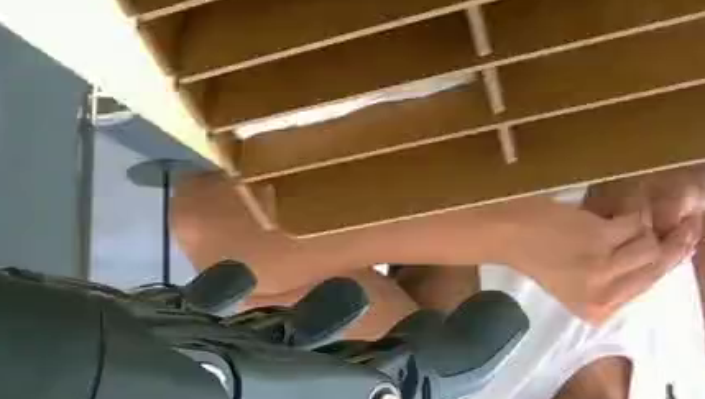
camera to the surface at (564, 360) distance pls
30.1 inches.
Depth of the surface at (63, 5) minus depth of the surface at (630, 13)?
5.1 inches.
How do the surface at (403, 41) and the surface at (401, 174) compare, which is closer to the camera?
The surface at (403, 41).
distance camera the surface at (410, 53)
9.4 inches.
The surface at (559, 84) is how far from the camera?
9.7 inches.
